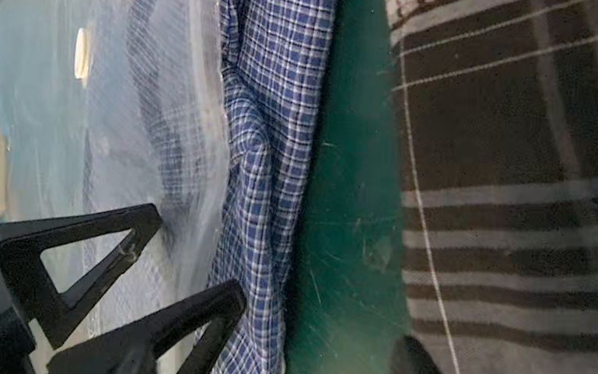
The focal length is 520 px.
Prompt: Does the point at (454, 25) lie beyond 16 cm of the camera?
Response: no

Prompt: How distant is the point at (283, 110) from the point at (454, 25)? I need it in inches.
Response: 4 in

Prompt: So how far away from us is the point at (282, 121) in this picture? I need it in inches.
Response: 9 in

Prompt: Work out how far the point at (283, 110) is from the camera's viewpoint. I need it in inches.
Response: 9 in

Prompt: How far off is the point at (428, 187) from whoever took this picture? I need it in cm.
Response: 14 cm

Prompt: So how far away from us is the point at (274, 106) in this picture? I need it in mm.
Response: 221 mm

